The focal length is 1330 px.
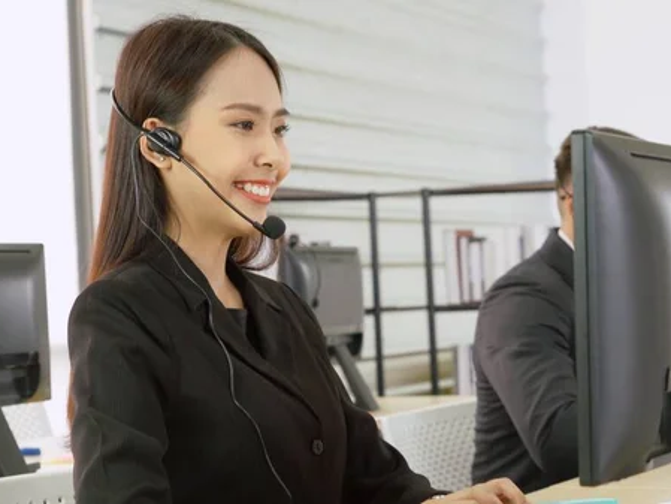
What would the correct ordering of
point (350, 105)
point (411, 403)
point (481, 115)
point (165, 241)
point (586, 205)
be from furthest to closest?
point (481, 115), point (350, 105), point (411, 403), point (165, 241), point (586, 205)

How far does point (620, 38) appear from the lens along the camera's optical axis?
6.61 metres

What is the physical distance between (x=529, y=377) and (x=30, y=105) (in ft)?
8.28

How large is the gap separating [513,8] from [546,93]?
51 centimetres

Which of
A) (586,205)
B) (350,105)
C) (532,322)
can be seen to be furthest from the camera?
(350,105)

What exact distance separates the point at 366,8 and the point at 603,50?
1540mm

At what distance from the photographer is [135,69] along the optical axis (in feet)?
5.72

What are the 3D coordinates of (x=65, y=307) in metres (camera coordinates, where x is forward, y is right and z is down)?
(4.47, -0.91, 0.19)

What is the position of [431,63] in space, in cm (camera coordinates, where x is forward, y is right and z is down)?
(611, 44, -87)

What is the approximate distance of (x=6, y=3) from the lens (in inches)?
174

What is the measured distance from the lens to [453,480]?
2.91 meters

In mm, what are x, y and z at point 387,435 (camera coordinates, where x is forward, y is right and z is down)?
(2780, 109, 384)

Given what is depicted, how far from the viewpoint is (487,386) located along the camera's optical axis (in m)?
2.71

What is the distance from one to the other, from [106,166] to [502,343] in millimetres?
1092

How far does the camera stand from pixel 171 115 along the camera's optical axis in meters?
1.73

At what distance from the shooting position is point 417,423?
291 centimetres

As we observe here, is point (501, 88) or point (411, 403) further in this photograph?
point (501, 88)

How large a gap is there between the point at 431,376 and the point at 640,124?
1.75 meters

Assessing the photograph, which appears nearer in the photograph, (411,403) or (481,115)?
(411,403)

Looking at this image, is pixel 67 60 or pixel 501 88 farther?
pixel 501 88

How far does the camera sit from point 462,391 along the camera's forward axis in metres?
5.67

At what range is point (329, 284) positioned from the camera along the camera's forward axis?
448 cm

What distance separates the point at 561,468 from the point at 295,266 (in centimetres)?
201
